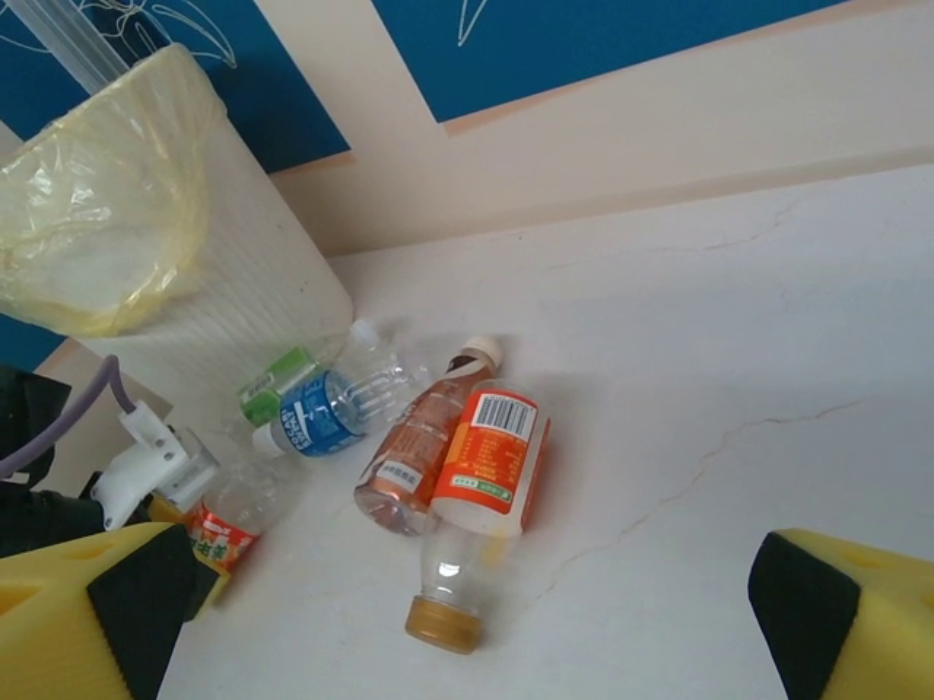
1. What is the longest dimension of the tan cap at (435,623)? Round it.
4 centimeters
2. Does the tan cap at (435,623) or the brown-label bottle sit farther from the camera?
The brown-label bottle
